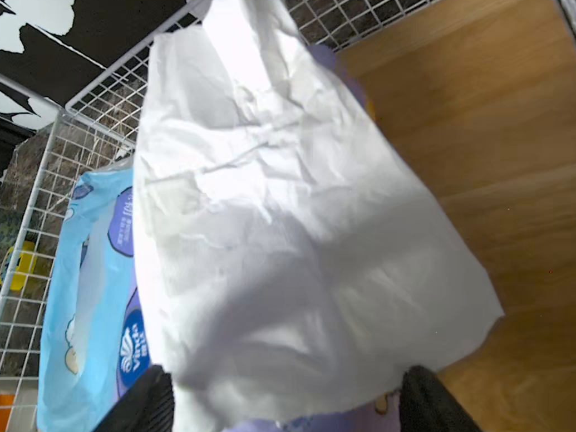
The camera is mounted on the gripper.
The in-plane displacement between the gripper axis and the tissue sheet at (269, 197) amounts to 0cm left and 3cm up.
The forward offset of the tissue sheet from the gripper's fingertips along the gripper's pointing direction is 3cm.
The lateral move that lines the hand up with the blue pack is 10cm left.
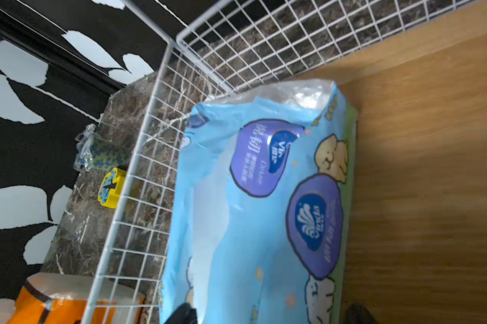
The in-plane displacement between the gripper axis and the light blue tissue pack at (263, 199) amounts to 0cm left and 2cm up.
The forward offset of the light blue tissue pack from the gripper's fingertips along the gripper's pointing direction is 4cm.
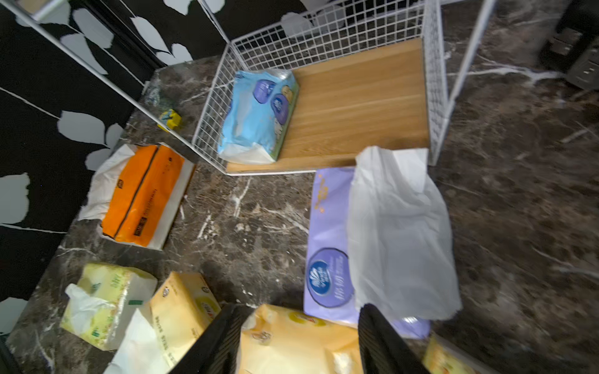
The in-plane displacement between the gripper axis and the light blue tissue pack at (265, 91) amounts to 5cm left and 7cm up.
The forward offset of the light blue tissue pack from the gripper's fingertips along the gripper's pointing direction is 29cm.
